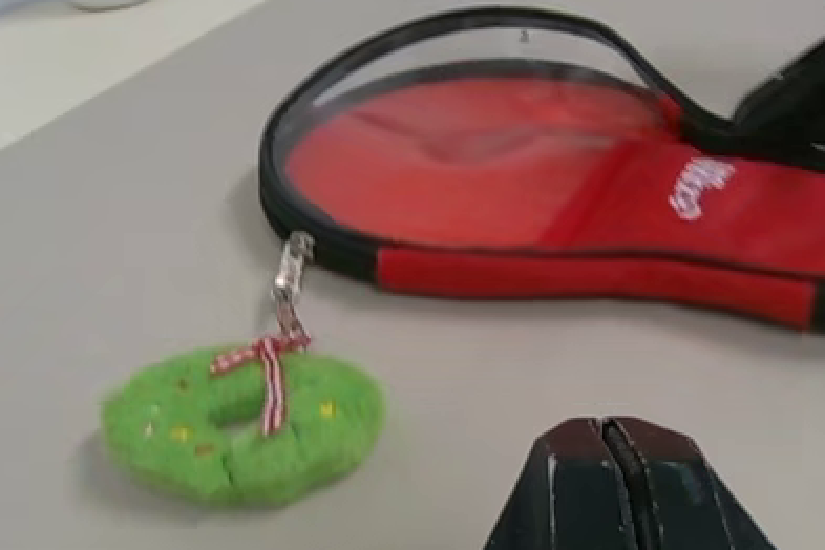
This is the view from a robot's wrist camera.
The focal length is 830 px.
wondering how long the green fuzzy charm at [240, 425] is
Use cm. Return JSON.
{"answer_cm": 7.8}

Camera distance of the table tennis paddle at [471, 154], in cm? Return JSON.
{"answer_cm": 33.0}

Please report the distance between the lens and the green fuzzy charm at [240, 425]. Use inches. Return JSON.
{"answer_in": 9.1}

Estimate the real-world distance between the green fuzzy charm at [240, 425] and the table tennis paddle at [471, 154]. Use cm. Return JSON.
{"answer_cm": 15.4}

